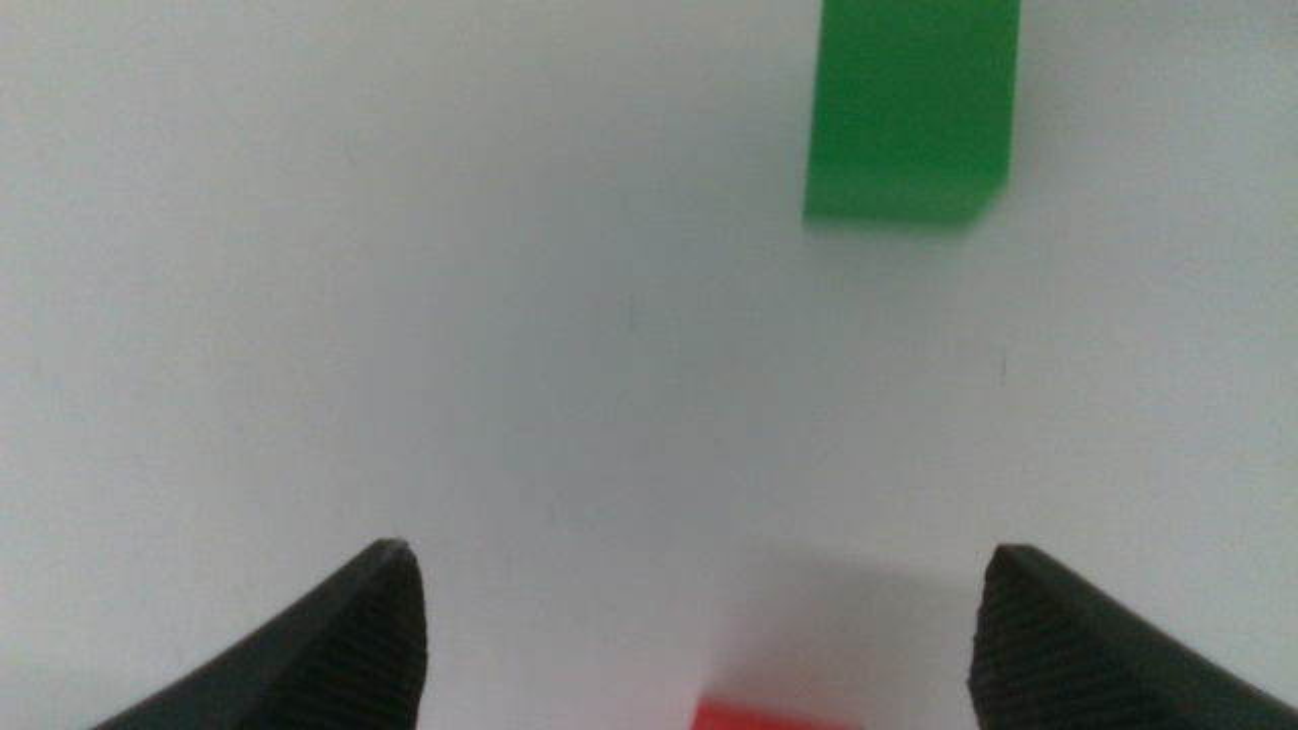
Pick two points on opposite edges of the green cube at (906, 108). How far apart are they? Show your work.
Actual span ≈ 4.8 cm
Opposite edges: (815, 102), (1011, 116)
Span in pixels = √((1011 - 815)² + (116 - 102)²) = 196 px
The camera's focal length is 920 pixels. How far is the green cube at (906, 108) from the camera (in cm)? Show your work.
Depth = focal length × actual span / span in pixels = 920 × 4.8 / 196 = 22.5 cm
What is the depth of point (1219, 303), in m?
0.267
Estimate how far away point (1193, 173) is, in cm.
27.0
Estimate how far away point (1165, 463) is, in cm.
26.6
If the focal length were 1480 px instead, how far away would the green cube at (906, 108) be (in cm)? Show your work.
Depth = focal length × actual span / span in pixels = 1480 × 4.8 / 196 = 36.2 cm
